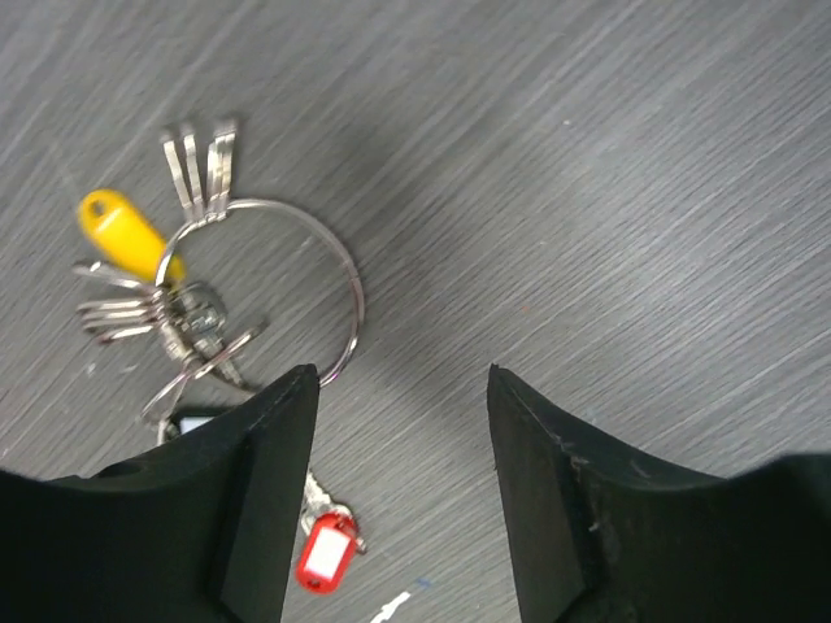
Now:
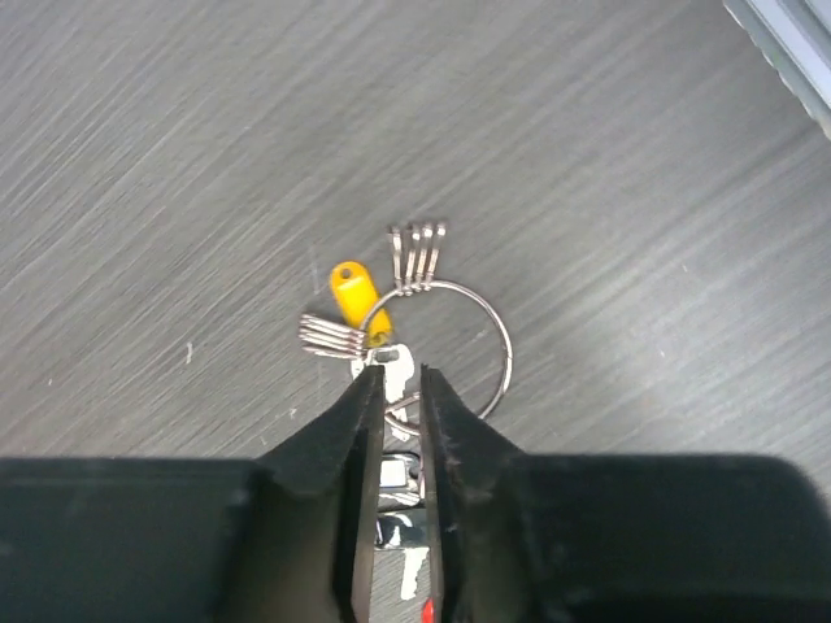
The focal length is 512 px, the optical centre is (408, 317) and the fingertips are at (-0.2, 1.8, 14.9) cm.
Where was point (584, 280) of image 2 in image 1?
[432, 154]
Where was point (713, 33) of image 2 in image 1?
out of view
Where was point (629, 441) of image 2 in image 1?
[509, 359]
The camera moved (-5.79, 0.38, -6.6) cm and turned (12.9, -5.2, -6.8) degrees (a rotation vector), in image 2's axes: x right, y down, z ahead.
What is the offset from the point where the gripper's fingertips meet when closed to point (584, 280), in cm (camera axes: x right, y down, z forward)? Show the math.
Same point in image 1: (432, 154)
Lens distortion: small
Without the rotation = (432, 154) rotated by (-12.9, 5.2, 6.8) degrees = (489, 280)
Disparity in x = 489 - 584 = -95 px
Pixels from centre = 489 - 408 = 81 px
Depth = (focal length · move right - pixels from centre · move ahead) / disparity = (512 · (-5.79) - 81 · (-6.6)) / (-95) = (-2964.48 - (-534.6)) / (-95) = -2429.88 / (-95) = 25.6 cm
Right of the camera = (x - centre x) · depth / focal length = (584 - 408) · 25.6 / 512 = 8.8 cm
Down from the camera = (y - centre y) · depth / focal length = (280 - 317) · 25.6 / 512 = -1.9 cm
Offset = (right, down, depth) - fingertips = (8.8, -1.9, 25.6) - (-0.2, 1.8, 14.9) = (9.0, -3.7, 10.7) cm
Would closing now pinch that exact spot? no
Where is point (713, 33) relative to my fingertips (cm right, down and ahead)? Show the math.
Same point in image 1: out of view, so can't triangulate
Depth ≈ 23.7 cm
Right of the camera ≈ 14.3 cm
Down from the camera ≈ -13.4 cm
Offset = (right, down, depth) - fingertips = (14.3, -13.4, 23.7) - (-0.2, 1.8, 14.9) = (14.5, -15.2, 8.8) cm
Would closing now pinch that exact spot? no
